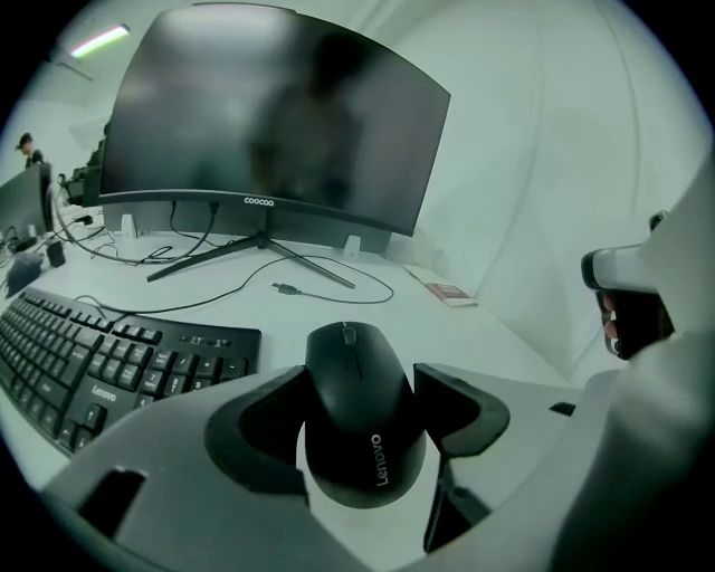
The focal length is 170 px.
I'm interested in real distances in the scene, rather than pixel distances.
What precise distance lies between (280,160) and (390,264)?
0.372 m

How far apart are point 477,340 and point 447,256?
0.351 metres

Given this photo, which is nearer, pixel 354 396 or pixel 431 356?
pixel 354 396

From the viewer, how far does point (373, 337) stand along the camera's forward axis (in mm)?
118

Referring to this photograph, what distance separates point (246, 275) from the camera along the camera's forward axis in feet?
0.760

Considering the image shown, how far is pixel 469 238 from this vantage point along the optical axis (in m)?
0.462

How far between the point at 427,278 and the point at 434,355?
29.1 centimetres

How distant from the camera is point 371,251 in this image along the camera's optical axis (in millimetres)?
476

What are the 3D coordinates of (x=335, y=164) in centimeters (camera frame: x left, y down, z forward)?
(3.6, -19.0, 22.9)

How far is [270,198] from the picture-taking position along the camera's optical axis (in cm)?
21.6

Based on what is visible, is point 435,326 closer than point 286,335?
No

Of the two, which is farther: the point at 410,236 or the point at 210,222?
the point at 410,236

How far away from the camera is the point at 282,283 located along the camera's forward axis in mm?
243

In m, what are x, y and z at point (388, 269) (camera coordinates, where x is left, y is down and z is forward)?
(-0.076, -0.042, 0.436)

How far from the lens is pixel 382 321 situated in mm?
238

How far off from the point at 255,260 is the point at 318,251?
0.512 ft

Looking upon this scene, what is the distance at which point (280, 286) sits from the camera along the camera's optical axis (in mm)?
229

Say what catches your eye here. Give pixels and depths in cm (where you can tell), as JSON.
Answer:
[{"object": "monitor", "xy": [268, 122]}, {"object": "mouse", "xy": [363, 415], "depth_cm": 8.1}]
